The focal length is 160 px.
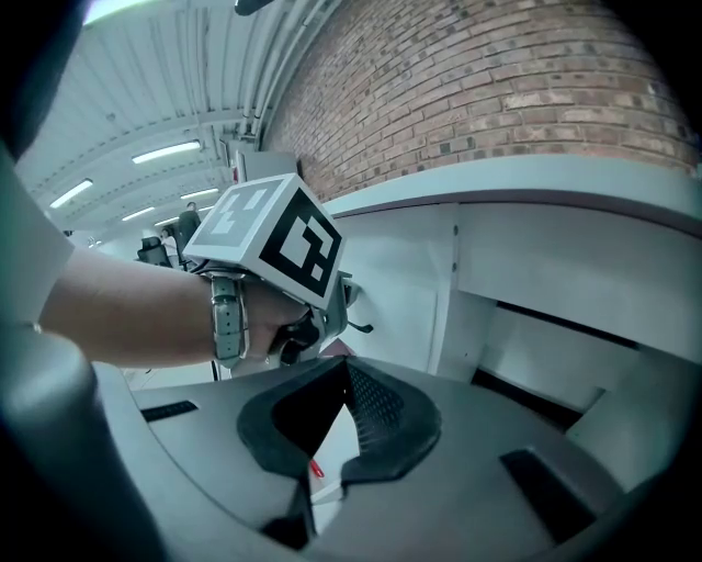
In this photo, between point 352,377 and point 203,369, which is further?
point 203,369

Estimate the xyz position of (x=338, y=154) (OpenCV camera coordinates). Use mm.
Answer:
(-51, -829, 984)

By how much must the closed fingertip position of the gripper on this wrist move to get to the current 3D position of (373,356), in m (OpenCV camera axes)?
(0.056, 0.091, 0.168)

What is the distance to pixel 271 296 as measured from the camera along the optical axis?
11.9cm

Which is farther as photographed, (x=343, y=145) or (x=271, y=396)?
(x=343, y=145)

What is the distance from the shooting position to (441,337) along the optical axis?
148 mm

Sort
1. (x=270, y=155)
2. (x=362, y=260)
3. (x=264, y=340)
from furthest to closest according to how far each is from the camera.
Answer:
(x=270, y=155) → (x=362, y=260) → (x=264, y=340)

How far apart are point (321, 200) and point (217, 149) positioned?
3.394 m

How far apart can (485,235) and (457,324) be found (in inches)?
4.22

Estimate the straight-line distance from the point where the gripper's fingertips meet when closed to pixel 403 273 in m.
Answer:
0.108

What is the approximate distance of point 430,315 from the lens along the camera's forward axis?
15.4 cm

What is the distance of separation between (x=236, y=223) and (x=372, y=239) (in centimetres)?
14.4

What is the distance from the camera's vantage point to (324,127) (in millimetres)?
1001

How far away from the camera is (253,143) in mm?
2377

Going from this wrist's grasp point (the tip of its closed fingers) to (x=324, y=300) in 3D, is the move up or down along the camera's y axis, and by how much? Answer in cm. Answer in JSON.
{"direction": "up", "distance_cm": 3.5}

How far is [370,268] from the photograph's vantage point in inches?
8.42

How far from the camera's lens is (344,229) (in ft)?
0.770

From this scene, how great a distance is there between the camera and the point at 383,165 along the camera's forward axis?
73.9cm

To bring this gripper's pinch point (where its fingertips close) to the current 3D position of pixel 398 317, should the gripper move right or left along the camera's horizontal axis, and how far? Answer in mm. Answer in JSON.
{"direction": "right", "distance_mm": 72}

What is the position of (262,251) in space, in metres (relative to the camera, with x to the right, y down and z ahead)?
(-0.048, -0.014, 0.090)

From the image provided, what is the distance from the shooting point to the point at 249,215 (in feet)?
0.317

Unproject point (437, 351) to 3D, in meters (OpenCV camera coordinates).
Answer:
(0.098, 0.083, 0.156)

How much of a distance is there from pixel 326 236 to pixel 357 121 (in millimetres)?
1071

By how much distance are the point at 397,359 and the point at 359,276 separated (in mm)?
135

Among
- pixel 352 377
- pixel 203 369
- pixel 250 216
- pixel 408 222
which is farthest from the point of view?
pixel 203 369

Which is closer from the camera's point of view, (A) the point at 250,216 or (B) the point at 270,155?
(A) the point at 250,216

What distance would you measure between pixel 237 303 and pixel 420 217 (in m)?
0.163
